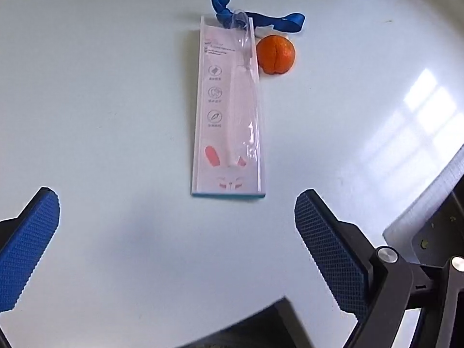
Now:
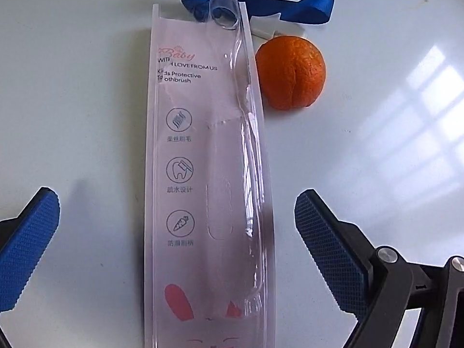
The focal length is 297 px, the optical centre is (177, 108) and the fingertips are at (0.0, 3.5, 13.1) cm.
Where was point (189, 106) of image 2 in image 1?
[220, 64]
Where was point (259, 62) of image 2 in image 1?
[257, 48]
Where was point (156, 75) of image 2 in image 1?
[203, 51]
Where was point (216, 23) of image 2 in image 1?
[235, 29]
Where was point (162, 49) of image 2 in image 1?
[206, 38]
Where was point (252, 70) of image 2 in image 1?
[254, 53]
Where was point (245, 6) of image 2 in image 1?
[252, 19]
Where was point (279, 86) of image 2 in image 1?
[268, 59]
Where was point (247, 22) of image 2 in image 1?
[252, 28]
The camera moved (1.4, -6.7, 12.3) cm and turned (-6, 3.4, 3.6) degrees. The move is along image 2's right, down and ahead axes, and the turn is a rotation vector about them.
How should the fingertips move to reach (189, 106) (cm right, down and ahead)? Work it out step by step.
In image 1: (220, 64)
Lens distortion: small
Without the rotation = (220, 64) rotated by (6, -3.4, -3.6) degrees = (199, 30)
Parallax in y = 30 − 106 = -76 px
Pixels from centre = 30 − 108 = -78 px
Depth = (focal length × move down − pixels from centre × move ahead) / parallax = (297 × (-6.7) − (-78) × 12.3) / (-76) = (-1989.9 − (-959.4)) / (-76) = -1030.5 / (-76) = 13.6 cm
Right of the camera = (x − centre x) × depth / focal length = (189 − 177) × 13.6 / 297 = 0.5 cm
Down from the camera = (y − centre y) × depth / focal length = (106 − 108) × 13.6 / 297 = -0.1 cm
Offset = (right, down, depth) − fingertips = (0.5, -0.1, 13.6) − (0.0, 3.5, 13.1) = (0.5, -3.6, 0.5) cm
Would the fingertips close on that exact spot? no
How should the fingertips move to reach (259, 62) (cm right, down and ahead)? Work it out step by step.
In image 1: (257, 48)
Lens distortion: small
Without the rotation = (257, 48) rotated by (6, -3.4, -3.6) degrees = (235, 11)
Parallax in y = 11 − 62 = -51 px
Pixels from centre = 11 − 108 = -97 px
Depth = (focal length × move down − pixels from centre × move ahead) / parallax = (297 × (-6.7) − (-97) × 12.3) / (-51) = (-1989.9 − (-1193.1)) / (-51) = -796.8 / (-51) = 15.6 cm
Right of the camera ≈ 4.5 cm
Down from the camera ≈ -2.5 cm
Offset = (right, down, depth) − fingertips = (4.5, -2.5, 15.6) − (0.0, 3.5, 13.1) = (4.5, -6.0, 2.5) cm
Would the fingertips close on that exact spot? no
